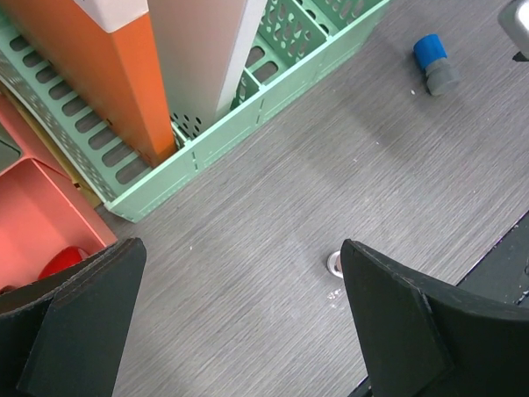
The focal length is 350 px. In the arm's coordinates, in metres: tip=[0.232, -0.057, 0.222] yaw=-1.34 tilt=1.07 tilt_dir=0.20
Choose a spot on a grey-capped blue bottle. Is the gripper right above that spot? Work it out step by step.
Grey-capped blue bottle: at (442, 75)
Spot straight below the gripper: (231, 261)
Offset right in the picture ≈ 0.230 m
Offset up in the picture ≈ 0.203 m
Picture right, in the arm's axes = (cos(yaw), sin(yaw)) = (cos(-1.34), sin(-1.34)) = (0.229, -0.973)
Picture up, in the arm's axes = (-sin(yaw), cos(yaw)) = (0.973, 0.229)
Move = offset right × picture right + offset up × picture up = 0.230 × (0.229, -0.973) + 0.203 × (0.973, 0.229) = (0.250, -0.177) m
Goal = tip + move = (0.232, -0.057) + (0.250, -0.177) = (0.482, -0.234) m
Distance to move = √(0.250² + (-0.177)²) = 0.306 m
Lined up (within 0.02 m)? 0.306 ≥ 0.02, so no
